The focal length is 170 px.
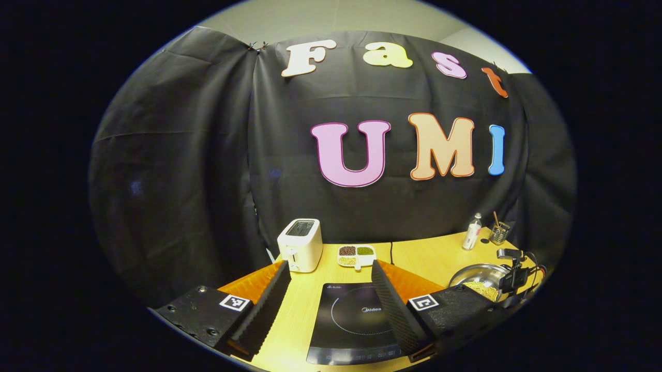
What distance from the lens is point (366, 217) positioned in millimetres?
657

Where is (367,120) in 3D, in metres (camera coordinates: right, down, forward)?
(0.136, -0.291, 0.564)

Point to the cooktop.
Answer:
(357, 320)

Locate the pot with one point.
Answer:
(478, 274)

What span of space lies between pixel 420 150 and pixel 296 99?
56.4 centimetres

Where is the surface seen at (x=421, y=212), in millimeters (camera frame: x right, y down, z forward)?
(379, 114, 613)

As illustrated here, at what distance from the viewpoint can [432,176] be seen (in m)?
0.564

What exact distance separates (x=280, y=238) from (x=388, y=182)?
1.485ft

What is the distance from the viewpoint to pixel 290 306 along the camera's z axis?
0.335 metres

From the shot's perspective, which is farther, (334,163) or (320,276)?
(334,163)

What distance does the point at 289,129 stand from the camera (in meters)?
0.641

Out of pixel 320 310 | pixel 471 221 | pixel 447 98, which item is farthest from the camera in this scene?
pixel 471 221

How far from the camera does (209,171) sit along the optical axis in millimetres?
497

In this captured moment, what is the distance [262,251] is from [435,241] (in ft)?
2.771

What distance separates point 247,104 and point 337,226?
0.796 m

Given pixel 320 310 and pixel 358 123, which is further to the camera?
pixel 358 123

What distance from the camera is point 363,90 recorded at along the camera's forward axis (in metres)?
0.537

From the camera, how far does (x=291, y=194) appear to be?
69.6cm

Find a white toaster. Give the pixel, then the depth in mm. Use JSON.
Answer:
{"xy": [300, 246], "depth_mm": 472}

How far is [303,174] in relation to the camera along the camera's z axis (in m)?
0.669
